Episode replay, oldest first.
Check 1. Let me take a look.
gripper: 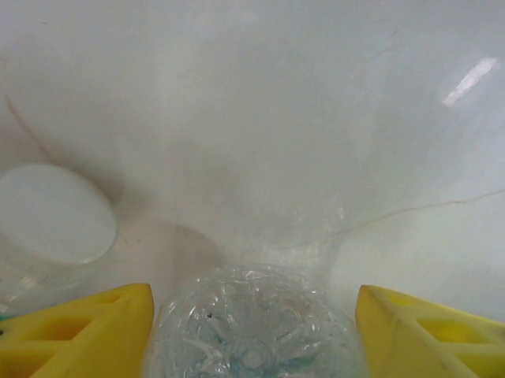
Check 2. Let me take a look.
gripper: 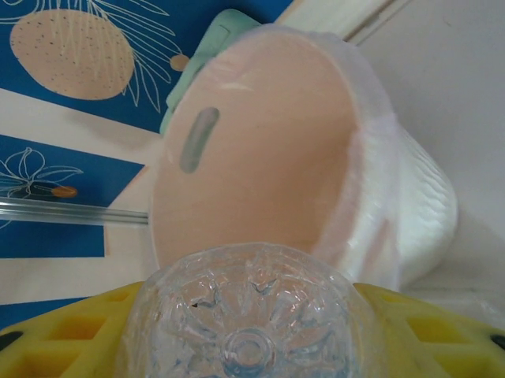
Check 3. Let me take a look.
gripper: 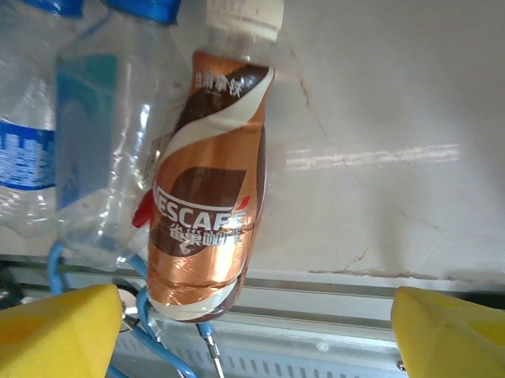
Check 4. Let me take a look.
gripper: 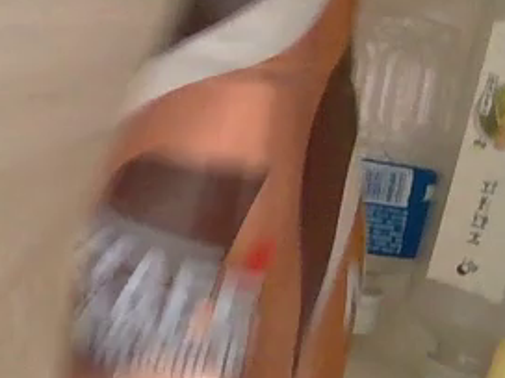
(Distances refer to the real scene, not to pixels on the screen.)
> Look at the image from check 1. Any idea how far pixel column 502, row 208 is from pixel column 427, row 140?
34 millimeters
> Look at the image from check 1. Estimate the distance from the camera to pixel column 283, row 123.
91 millimeters
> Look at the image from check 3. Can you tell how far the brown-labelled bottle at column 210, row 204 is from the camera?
139 millimeters
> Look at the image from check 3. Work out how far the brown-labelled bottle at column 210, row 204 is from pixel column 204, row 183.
10 millimeters
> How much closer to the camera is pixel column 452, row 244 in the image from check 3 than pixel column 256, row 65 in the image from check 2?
129 millimeters
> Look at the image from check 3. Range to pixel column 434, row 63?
136 millimeters
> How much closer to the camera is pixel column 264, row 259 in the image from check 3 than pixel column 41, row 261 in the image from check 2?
558 millimeters
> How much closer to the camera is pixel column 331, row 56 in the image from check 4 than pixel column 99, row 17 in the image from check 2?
285 millimeters
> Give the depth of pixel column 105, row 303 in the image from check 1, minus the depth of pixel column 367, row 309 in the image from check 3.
-134 millimeters
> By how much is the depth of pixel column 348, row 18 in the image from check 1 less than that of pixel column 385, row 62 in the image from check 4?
304 millimeters
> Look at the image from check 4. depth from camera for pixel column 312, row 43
147 millimeters
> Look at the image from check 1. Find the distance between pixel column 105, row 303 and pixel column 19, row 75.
76 millimeters
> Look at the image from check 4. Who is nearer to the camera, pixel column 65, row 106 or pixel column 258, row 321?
Pixel column 258, row 321
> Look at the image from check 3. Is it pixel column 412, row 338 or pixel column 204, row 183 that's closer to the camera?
Pixel column 412, row 338
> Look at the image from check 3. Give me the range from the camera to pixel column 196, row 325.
261 millimeters
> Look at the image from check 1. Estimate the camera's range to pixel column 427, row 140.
87 millimeters
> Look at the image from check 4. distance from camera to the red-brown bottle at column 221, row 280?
139 millimeters
